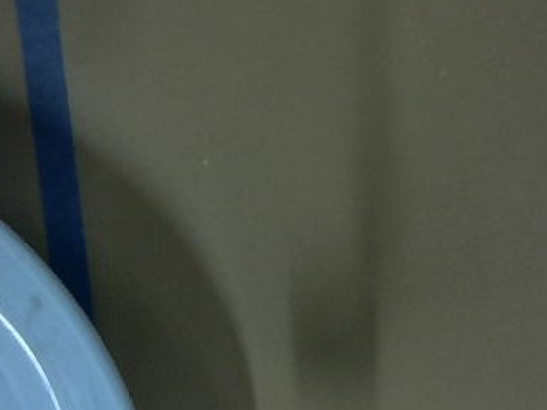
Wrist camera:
> I want to know how far the spot at pixel (311, 199) is from the camera.
0.164 meters
> So how far away from us is the spot at pixel (99, 38) in this picture?
0.164 meters
> Find the distance between the spot at pixel (10, 144) and the camera.
0.170 meters
> Give me the direct distance from the spot at pixel (455, 286) to the spot at pixel (215, 367).
0.056 meters
> What's the depth to the spot at pixel (215, 367)?
0.172 meters
